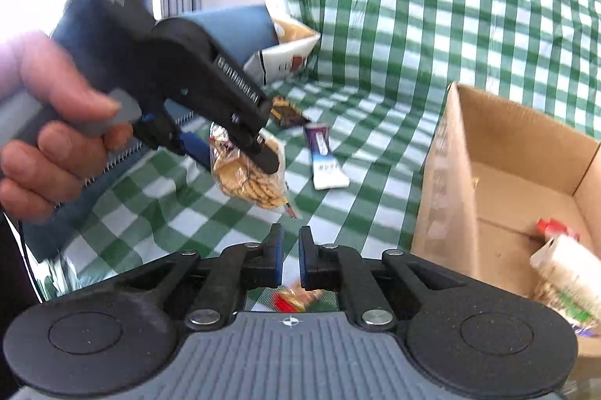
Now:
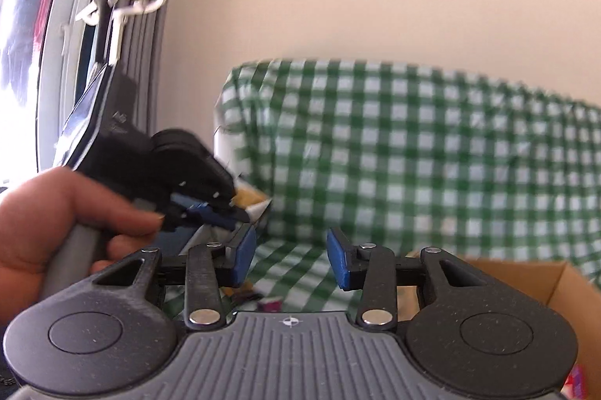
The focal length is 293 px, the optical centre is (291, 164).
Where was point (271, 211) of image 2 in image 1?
[320, 50]
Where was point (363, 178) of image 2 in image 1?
[410, 25]
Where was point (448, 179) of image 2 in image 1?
[493, 41]
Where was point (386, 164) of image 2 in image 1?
[433, 16]
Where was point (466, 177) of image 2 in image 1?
[511, 43]
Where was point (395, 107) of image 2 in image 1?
out of view
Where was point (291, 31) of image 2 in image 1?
out of view
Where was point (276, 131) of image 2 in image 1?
out of view
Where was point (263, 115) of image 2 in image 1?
out of view
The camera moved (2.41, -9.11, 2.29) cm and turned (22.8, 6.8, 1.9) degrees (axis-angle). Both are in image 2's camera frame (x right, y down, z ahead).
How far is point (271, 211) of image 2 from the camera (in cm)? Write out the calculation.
Match in image 1: (320, 50)
Lens distortion: too large to triangulate
Depth ~ 61.5 cm
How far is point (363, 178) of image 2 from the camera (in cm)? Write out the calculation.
Match in image 1: (410, 25)
Lens distortion: too large to triangulate
Depth ~ 56.9 cm
